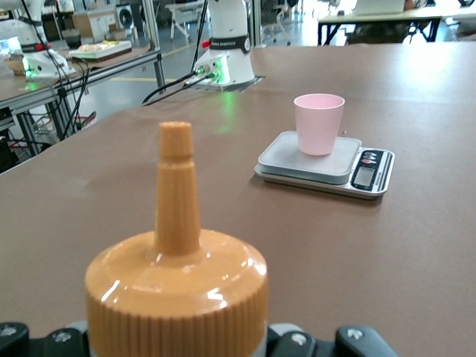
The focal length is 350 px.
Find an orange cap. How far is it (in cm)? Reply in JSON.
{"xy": [177, 294], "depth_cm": 8.1}
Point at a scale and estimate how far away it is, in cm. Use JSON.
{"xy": [356, 171], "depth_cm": 54.0}
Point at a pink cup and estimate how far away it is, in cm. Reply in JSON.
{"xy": [318, 111], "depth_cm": 51.0}
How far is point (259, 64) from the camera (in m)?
1.37
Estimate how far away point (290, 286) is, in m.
0.38
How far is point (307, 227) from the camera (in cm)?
46.5
